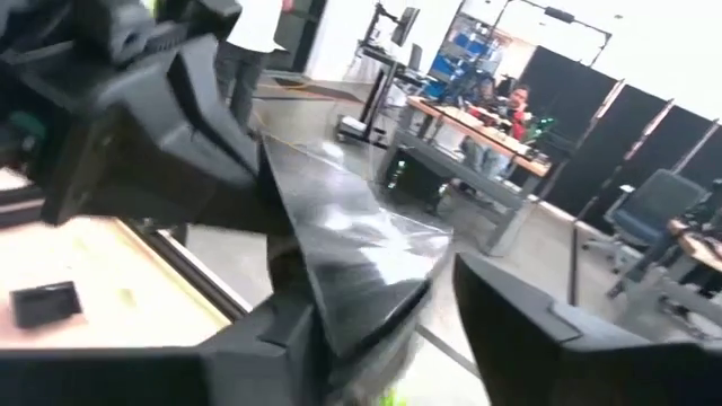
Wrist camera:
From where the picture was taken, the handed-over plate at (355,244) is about 0.11 meters away.
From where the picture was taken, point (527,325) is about 0.07 meters away.
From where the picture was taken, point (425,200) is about 3.10 meters away.
